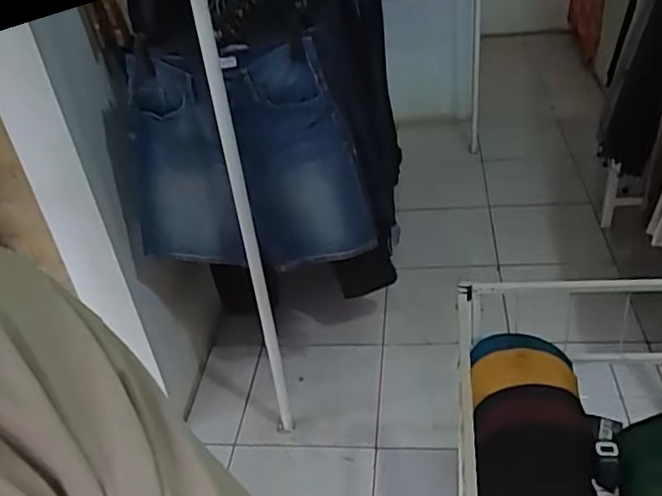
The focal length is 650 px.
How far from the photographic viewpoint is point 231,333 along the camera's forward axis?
6.833 ft

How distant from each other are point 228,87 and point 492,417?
781 millimetres

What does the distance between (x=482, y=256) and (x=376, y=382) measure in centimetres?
77.6

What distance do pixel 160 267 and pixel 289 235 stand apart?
323 millimetres

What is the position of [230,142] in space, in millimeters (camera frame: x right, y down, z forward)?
(-206, -216, 1324)

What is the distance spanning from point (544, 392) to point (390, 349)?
3.130 ft

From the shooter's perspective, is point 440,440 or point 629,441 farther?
point 440,440

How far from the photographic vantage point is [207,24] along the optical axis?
1.167m

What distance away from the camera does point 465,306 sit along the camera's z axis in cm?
121.7

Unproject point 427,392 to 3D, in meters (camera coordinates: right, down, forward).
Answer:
(0.281, 0.419, 1.870)

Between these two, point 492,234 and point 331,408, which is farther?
point 492,234

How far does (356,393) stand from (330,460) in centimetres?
25.0

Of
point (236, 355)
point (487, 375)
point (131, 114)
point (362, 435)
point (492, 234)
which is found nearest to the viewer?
point (487, 375)

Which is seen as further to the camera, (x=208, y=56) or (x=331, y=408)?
(x=331, y=408)

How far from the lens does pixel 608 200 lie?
92.58 inches

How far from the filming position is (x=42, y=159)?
4.400ft

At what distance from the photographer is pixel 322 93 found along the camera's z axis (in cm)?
123.0

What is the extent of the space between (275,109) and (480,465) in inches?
29.37

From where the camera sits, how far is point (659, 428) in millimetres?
1033

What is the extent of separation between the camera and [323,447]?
176.3cm

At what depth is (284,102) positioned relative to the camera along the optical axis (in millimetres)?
1245

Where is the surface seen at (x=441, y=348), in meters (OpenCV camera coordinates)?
(0.340, 0.311, 1.985)

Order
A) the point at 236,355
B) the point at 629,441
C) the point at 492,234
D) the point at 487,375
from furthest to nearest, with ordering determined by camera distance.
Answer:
the point at 492,234 → the point at 236,355 → the point at 487,375 → the point at 629,441
